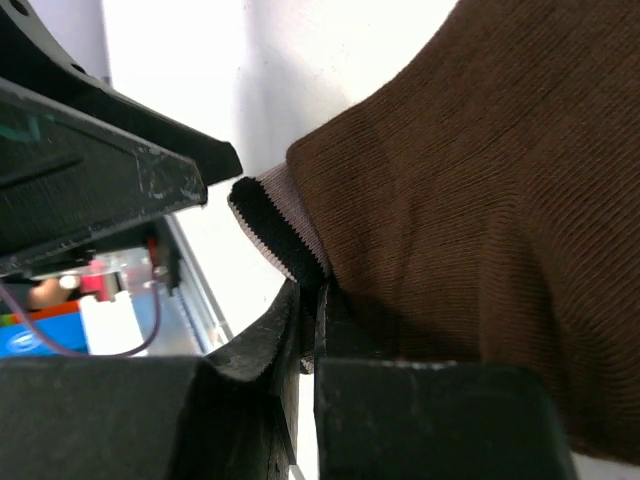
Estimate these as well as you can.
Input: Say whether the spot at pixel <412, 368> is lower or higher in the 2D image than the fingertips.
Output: Lower
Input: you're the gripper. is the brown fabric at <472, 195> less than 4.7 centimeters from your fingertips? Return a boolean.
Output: False
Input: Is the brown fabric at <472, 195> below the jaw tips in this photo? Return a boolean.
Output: False
